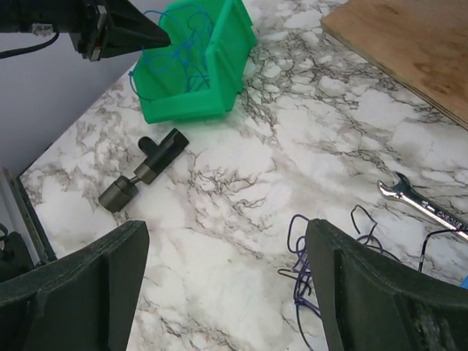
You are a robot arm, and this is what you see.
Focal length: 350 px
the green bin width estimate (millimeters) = 178
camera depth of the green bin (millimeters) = 437
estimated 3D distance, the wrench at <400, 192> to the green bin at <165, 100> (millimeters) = 293
